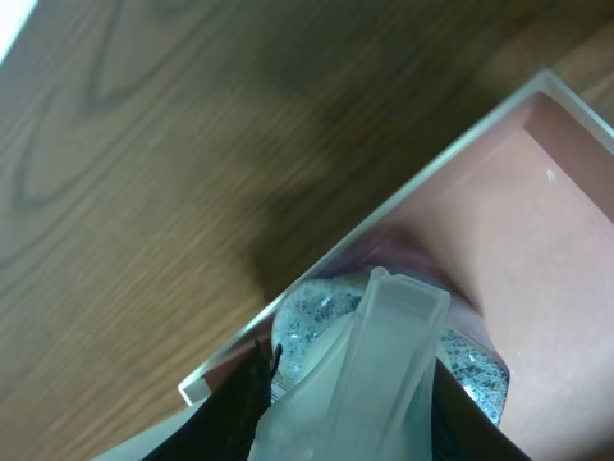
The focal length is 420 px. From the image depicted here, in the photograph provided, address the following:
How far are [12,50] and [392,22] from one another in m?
0.321

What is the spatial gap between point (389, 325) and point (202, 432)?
4.3 centimetres

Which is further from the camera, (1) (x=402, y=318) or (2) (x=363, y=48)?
(2) (x=363, y=48)

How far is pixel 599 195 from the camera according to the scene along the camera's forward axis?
0.192 m

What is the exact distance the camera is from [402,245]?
0.761 feet

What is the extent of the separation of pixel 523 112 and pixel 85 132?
310mm

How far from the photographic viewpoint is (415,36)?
0.228 meters

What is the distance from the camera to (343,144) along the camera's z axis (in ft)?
0.811

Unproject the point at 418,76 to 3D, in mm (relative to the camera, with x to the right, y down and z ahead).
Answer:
(63, -86, 227)

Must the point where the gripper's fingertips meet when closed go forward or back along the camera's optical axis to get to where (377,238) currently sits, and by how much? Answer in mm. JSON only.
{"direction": "forward", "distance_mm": 143}

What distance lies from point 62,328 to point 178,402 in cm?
12.3

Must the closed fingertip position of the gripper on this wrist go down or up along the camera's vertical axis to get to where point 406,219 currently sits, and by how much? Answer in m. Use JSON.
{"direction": "up", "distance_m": 0.041}

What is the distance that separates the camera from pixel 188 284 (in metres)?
0.298

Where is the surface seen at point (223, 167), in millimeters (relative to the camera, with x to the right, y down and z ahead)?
(-55, -42, 282)

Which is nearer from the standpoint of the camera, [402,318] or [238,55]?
[402,318]

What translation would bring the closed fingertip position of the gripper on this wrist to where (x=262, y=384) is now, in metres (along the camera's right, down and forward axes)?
(-0.016, -0.005, -0.014)

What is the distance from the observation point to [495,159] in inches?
8.27

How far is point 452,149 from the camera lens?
0.221 metres

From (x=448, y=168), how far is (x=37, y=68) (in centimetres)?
33.5

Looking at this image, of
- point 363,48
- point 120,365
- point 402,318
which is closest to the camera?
point 402,318

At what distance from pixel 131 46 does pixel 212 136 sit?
9.9 centimetres

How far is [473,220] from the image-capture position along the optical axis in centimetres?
21.5

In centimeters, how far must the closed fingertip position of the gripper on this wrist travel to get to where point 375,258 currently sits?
14.9

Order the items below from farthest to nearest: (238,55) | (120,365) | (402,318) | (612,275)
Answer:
(120,365) → (238,55) → (612,275) → (402,318)

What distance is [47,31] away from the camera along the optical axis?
1.130 feet

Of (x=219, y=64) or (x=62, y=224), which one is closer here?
(x=219, y=64)

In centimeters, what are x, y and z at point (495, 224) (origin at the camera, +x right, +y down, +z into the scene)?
(10.0, -0.3, 21.1)
